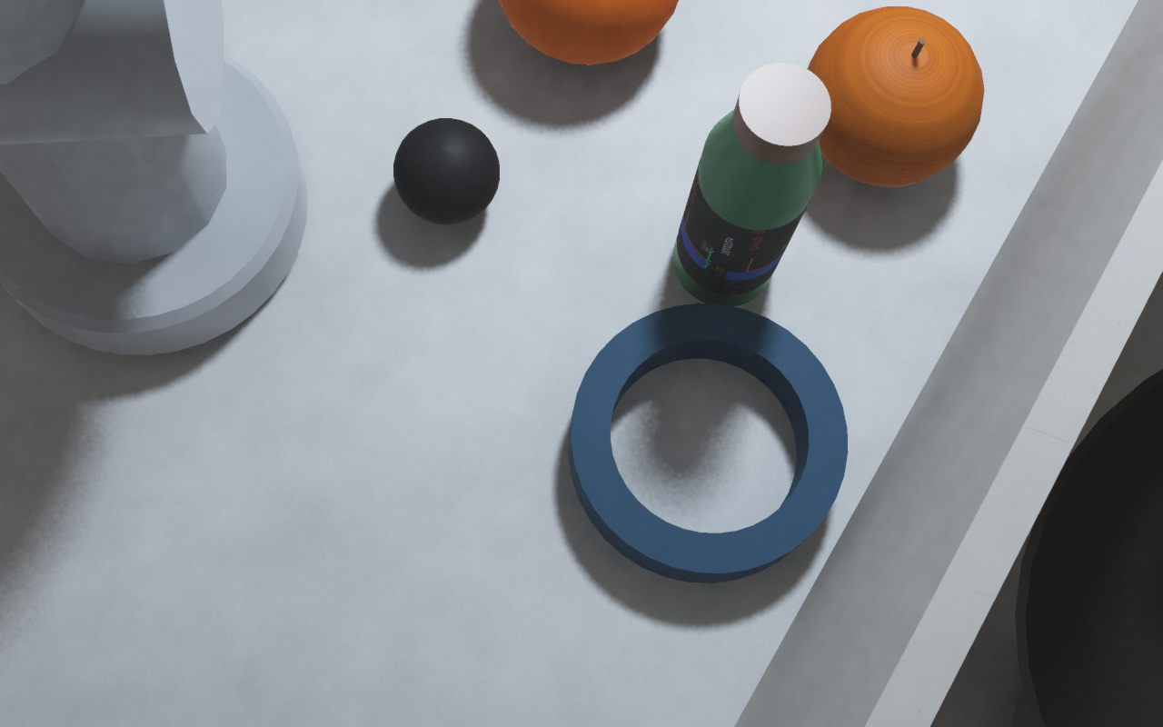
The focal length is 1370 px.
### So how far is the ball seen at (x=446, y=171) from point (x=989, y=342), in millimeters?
214 mm

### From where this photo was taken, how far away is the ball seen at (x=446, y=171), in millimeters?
529 mm

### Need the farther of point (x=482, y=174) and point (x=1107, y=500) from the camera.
Point (x=482, y=174)

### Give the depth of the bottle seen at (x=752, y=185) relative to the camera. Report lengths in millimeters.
463 mm

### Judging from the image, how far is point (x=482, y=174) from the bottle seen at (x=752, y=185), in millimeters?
122 mm

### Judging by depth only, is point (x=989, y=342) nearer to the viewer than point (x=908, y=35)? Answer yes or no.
Yes

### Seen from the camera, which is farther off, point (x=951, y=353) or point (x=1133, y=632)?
Point (x=951, y=353)

